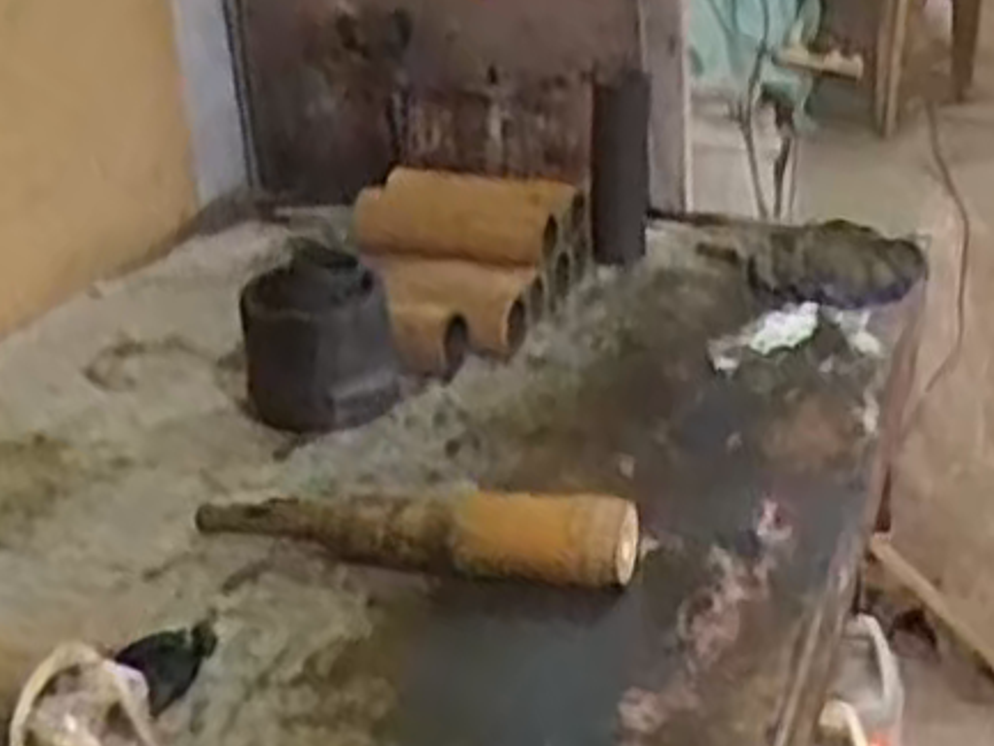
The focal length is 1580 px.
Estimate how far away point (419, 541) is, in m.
0.962
